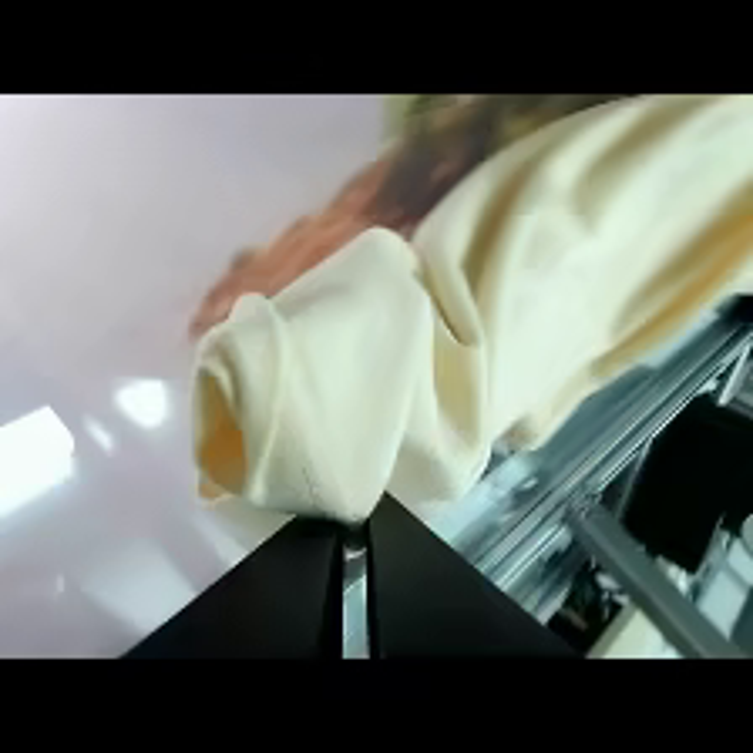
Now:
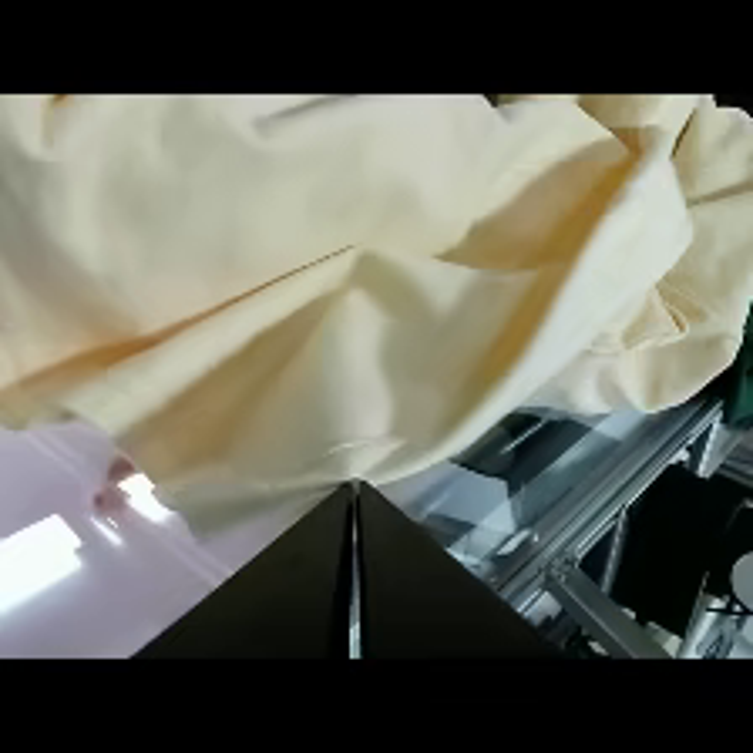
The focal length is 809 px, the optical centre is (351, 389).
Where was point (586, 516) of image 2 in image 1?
[610, 446]
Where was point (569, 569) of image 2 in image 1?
[590, 503]
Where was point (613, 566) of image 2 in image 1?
[629, 492]
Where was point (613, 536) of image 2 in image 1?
[635, 465]
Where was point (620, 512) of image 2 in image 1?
[645, 443]
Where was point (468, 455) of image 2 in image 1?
hidden
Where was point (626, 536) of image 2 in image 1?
[646, 467]
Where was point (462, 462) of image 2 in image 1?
hidden
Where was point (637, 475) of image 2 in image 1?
[663, 406]
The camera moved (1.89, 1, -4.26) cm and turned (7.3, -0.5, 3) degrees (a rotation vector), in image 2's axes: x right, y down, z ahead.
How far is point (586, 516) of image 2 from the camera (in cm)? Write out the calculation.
Same point in image 1: (610, 446)
Lens distortion: small
Without the rotation = (610, 446) rotated by (-7.3, 0.5, -3) degrees = (628, 537)
Parallax in x = 628 − 586 = 42 px
Pixels from centre = 628 − 351 = 277 px
Depth = (focal length × move right − pixels from centre × move ahead) / parallax = (809 × 1.89 − 277 × (-4.26)) / 42 = (1529.01 − (-1180.02)) / 42 = 2709.03 / 42 = 64.5 cm
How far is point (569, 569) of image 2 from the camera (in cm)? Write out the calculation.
Same point in image 1: (590, 503)
Lens distortion: small
Without the rotation = (590, 503) rotated by (-7.3, 0.5, -3) degrees = (613, 598)
Parallax in x = 613 − 569 = 44 px
Pixels from centre = 613 − 351 = 262 px
Depth = (focal length × move right − pixels from centre × move ahead) / parallax = (809 × 1.89 − 262 × (-4.26)) / 44 = (1529.01 − (-1116.12)) / 44 = 2645.13 / 44 = 60.1 cm
